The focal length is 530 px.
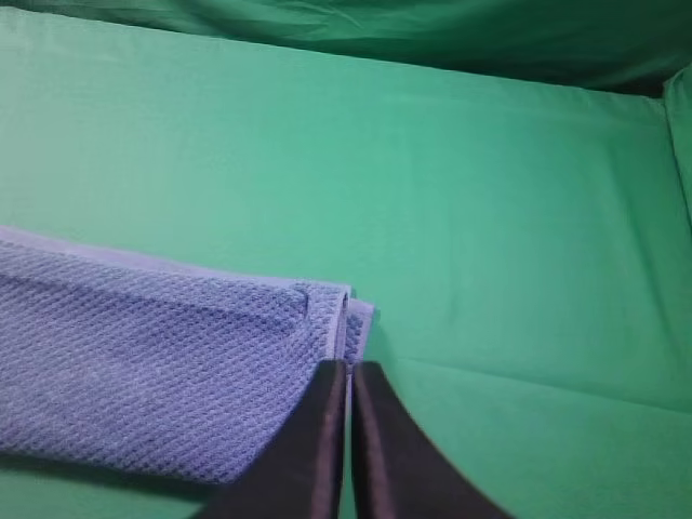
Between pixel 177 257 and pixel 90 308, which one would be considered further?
pixel 177 257

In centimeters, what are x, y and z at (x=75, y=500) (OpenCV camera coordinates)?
(-22.0, 20.7, 44.1)

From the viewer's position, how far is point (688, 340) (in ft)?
1.611

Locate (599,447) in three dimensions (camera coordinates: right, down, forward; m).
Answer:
(0.214, 0.168, 0.452)

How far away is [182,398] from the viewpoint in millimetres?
449

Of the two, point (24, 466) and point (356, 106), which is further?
point (356, 106)

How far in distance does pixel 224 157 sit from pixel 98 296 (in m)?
0.198

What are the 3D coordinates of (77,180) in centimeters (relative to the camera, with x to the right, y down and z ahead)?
(-28.6, -7.2, 57.7)

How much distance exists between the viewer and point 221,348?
46.8 cm

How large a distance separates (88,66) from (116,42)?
0.047m

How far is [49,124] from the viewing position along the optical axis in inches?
24.01

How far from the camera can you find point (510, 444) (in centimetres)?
45.4

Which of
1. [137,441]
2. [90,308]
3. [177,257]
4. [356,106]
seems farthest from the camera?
[356,106]

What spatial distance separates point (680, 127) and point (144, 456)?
615 mm

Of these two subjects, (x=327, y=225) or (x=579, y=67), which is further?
(x=579, y=67)

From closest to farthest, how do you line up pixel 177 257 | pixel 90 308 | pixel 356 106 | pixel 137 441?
pixel 137 441
pixel 90 308
pixel 177 257
pixel 356 106

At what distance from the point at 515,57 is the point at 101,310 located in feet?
1.739

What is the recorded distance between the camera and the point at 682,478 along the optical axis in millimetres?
441

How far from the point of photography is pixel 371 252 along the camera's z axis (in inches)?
21.03

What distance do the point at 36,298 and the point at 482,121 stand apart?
0.487 meters

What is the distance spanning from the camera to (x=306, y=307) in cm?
47.0

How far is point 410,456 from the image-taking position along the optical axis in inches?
3.17

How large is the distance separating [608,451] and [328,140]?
0.403 m
